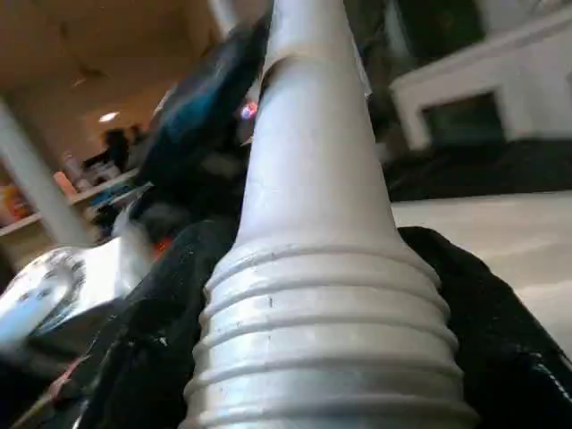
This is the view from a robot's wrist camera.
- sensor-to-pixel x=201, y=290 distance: 7.3 cm.
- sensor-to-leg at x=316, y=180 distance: 8.1 cm.
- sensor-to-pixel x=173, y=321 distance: 6.6 cm.
